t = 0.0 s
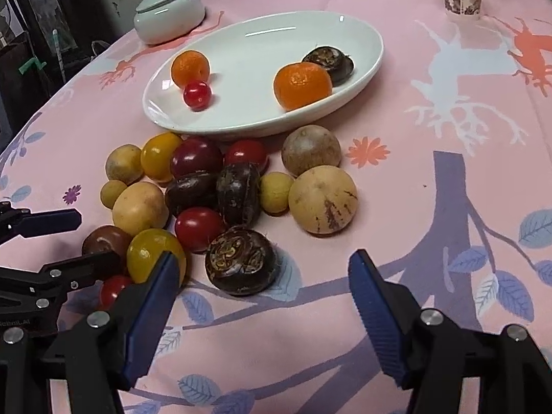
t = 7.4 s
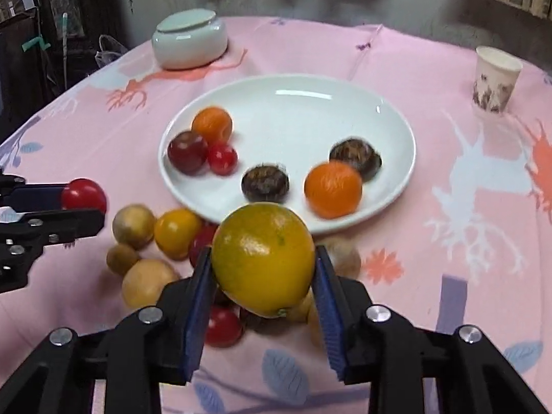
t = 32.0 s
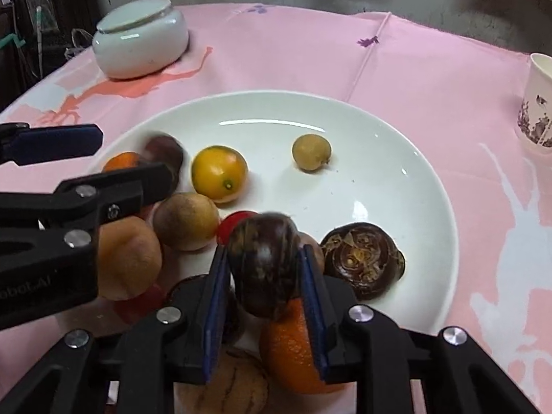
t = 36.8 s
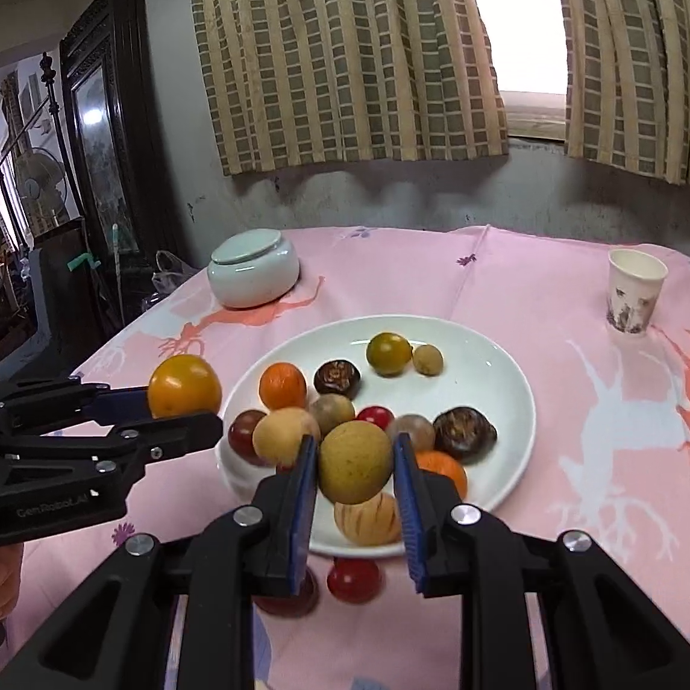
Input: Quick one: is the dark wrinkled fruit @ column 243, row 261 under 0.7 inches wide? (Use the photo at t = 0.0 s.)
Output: No.
